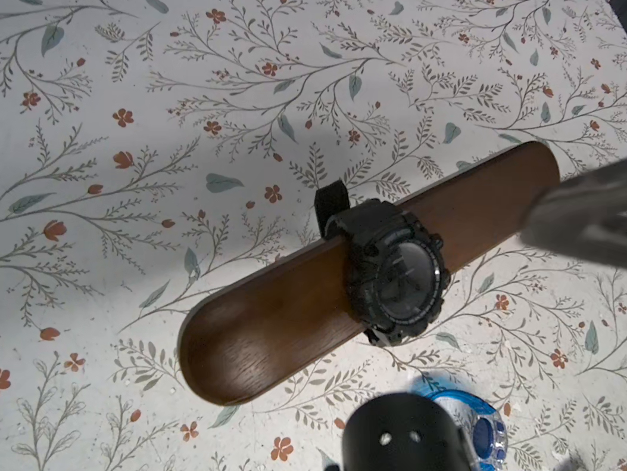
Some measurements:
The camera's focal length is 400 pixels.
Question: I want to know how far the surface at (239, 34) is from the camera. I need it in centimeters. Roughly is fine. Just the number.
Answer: 43

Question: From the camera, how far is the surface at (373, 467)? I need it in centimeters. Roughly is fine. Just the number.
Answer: 8

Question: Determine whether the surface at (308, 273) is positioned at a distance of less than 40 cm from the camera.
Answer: yes

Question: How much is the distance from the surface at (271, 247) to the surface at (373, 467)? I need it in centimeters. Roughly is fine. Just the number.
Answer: 28

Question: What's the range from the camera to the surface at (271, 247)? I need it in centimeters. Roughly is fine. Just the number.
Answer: 35

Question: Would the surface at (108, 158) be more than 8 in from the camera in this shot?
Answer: yes

